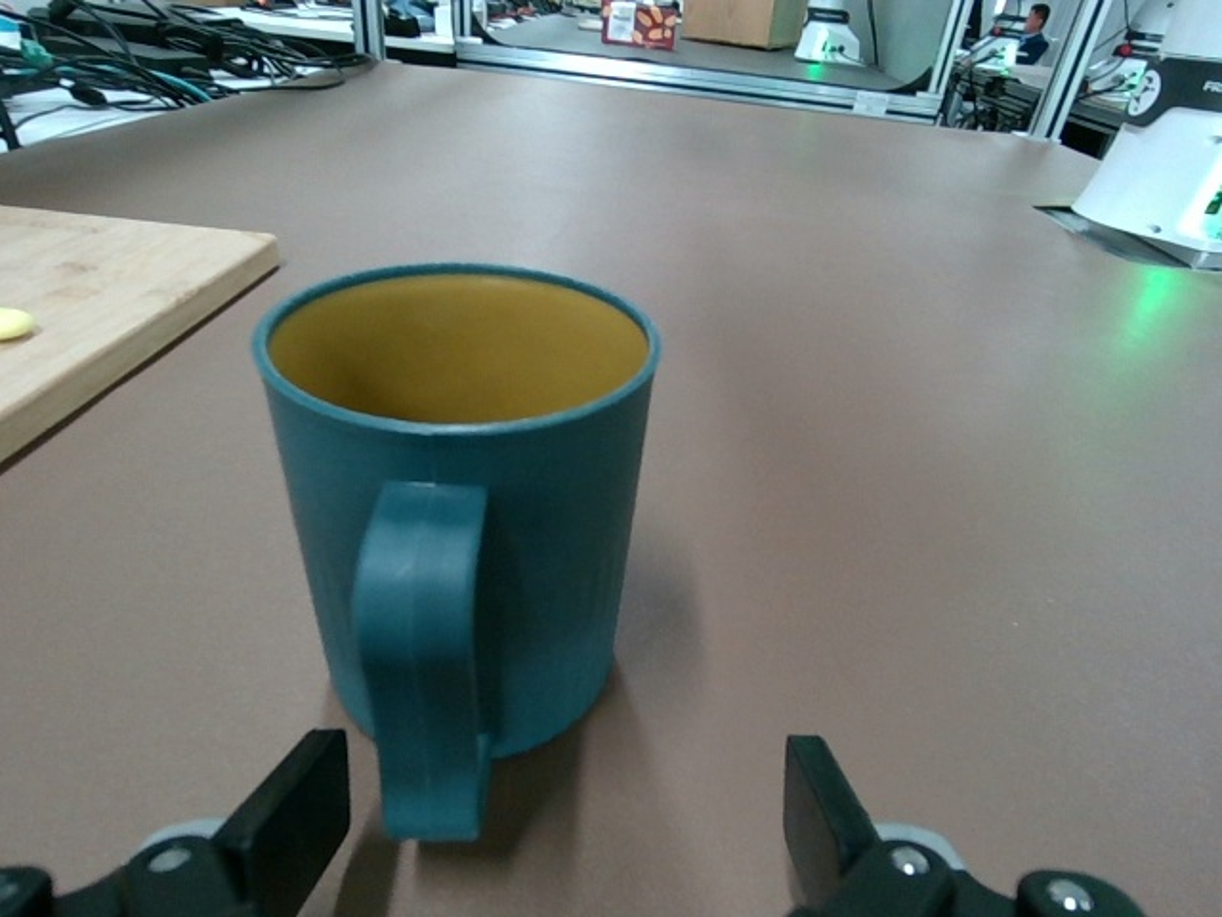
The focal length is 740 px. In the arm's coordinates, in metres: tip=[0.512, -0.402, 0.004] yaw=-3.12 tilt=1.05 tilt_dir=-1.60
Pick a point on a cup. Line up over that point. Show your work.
Cup: at (461, 495)
Where the gripper would land: (568, 777)
Error right in the picture ≈ -0.020 m
Error up in the picture ≈ -0.003 m
Picture right, in the arm's axes = (cos(yaw), sin(yaw)) = (cos(-3.12), sin(-3.12)) = (-1.000, -0.022)
Picture up, in the arm's axes = (-sin(yaw), cos(yaw)) = (0.022, -1.000)
Move = error right × picture right + error up × picture up = -0.020 × (-1.000, -0.022) + (-0.003) × (0.022, -1.000) = (0.020, 0.003) m
New position = tip + move = (0.512, -0.402) + (0.020, 0.003) = (0.532, -0.399) m
Length of the move = √(0.020² + 0.003²) = 0.02022 m
Lined up before moving (within 0.02 m)? 0.02022 ≥ 0.02, so no
